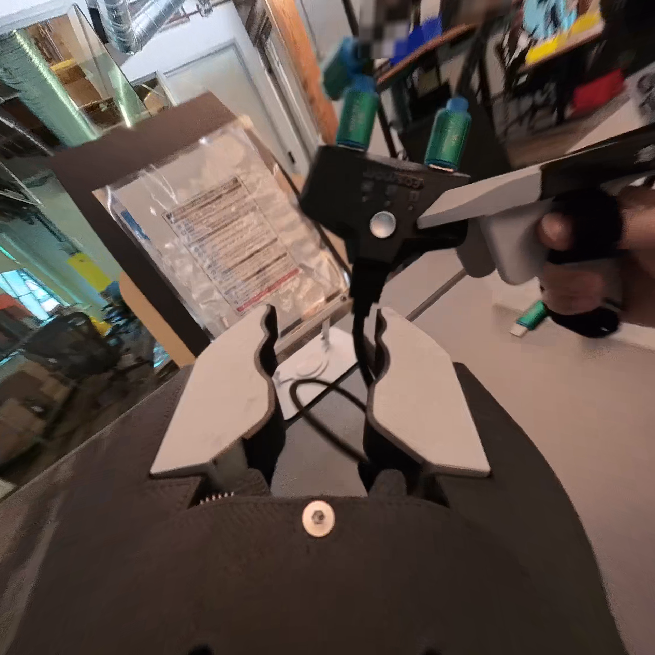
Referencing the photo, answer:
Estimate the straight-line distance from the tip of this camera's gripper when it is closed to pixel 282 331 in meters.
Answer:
0.31

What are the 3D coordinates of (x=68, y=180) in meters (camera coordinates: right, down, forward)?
(-0.376, -0.212, 0.398)

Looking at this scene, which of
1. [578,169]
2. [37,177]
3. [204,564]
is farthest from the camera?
[37,177]

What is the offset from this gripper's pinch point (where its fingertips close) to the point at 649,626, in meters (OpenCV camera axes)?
(0.226, 0.217, 0.048)

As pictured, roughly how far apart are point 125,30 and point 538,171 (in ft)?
11.77

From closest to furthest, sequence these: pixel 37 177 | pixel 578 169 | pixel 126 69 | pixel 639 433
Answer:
pixel 578 169, pixel 639 433, pixel 126 69, pixel 37 177

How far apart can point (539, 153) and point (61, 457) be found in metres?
5.47

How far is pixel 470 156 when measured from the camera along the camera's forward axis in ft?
3.23

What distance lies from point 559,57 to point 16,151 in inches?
299.70

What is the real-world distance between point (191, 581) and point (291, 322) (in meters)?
0.41

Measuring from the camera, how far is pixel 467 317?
0.50m

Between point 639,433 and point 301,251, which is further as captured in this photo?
point 301,251

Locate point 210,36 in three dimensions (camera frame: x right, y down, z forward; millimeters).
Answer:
(-1293, -3227, 3049)

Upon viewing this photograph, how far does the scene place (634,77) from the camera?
15.6 cm

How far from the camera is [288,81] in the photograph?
3893 millimetres

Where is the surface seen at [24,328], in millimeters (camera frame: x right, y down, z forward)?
(-3857, 7, 3493)

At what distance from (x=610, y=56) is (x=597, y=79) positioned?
7.68 inches

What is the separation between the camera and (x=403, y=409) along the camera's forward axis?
7.6 centimetres

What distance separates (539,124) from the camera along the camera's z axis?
360.1cm

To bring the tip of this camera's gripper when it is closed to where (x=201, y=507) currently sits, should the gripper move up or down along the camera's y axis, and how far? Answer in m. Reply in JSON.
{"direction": "down", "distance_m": 0.041}

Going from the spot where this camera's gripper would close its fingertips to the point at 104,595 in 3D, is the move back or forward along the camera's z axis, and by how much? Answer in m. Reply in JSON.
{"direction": "back", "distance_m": 0.104}

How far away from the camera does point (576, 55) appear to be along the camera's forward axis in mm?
2994

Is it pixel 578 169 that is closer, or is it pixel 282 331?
pixel 578 169

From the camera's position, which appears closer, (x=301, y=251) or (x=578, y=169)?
(x=578, y=169)

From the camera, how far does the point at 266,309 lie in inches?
4.78

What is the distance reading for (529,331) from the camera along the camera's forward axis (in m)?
0.43

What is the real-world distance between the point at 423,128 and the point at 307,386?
0.91 m
